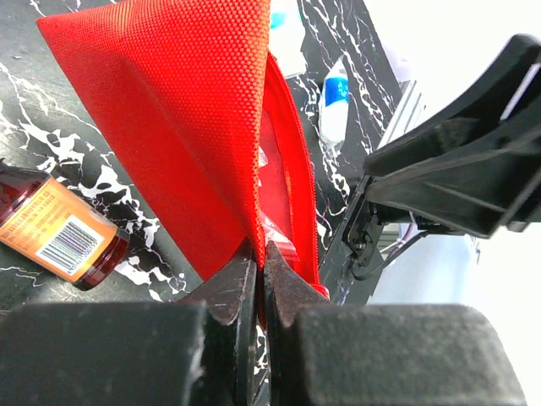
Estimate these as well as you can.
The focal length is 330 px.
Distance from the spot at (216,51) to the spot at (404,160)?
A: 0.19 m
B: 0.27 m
A
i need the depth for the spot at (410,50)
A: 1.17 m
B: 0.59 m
B
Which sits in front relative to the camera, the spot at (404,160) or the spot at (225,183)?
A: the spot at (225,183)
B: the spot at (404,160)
A
